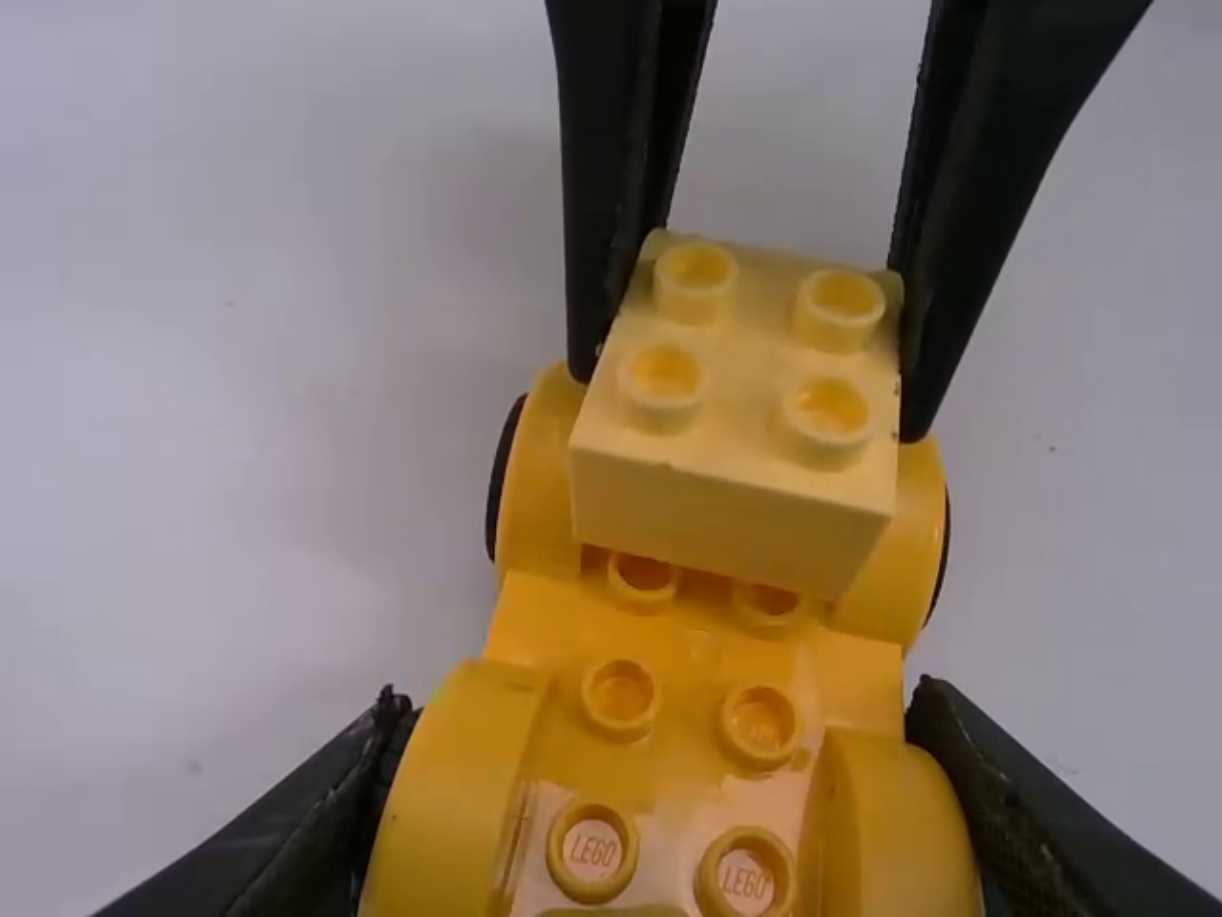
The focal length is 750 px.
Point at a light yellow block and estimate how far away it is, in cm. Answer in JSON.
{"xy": [743, 402], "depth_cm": 8.0}
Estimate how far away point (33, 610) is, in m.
0.11
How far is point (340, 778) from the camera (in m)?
0.07
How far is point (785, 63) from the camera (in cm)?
22.1
